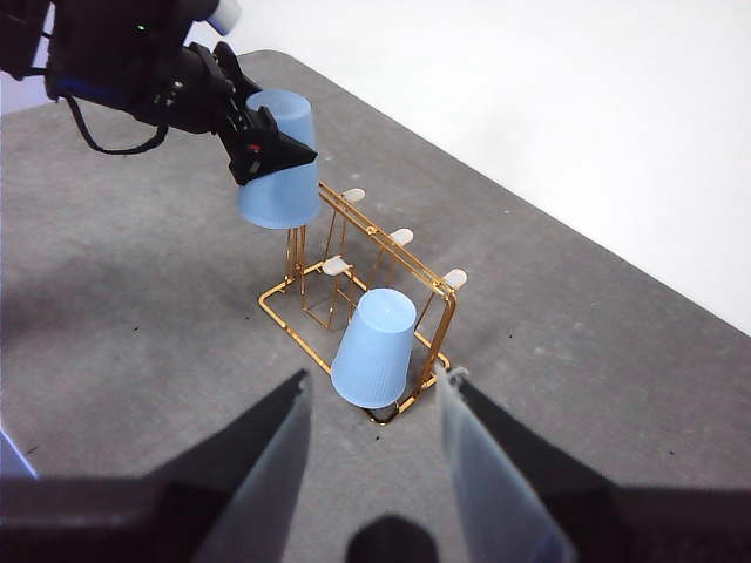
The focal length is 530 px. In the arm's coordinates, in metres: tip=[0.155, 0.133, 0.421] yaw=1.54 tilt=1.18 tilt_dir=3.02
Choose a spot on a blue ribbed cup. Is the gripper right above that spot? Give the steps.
Blue ribbed cup: at (371, 363)
Where the gripper would land: below the image
Gap right in the image ≈ 0.051 m
Gap up in the image ≈ 0.236 m
Image right, in the arm's axes = (cos(yaw), sin(yaw)) = (cos(1.54), sin(1.54)) = (0.031, 1.000)
Image up, in the arm's axes = (-sin(yaw), cos(yaw)) = (-1.000, 0.031)
Move = gap right * image right + gap up * image up = 0.051 * (0.031, 1.000) + 0.236 * (-1.000, 0.031) = (-0.234, 0.058) m
Target = tip + move = (0.155, 0.133) + (-0.234, 0.058) = (-0.079, 0.191) m
Length of the move = sqrt((-0.234)^2 + 0.058^2) = 0.241 m
Lined up (within 0.02 m)? 0.241 >= 0.02, so no
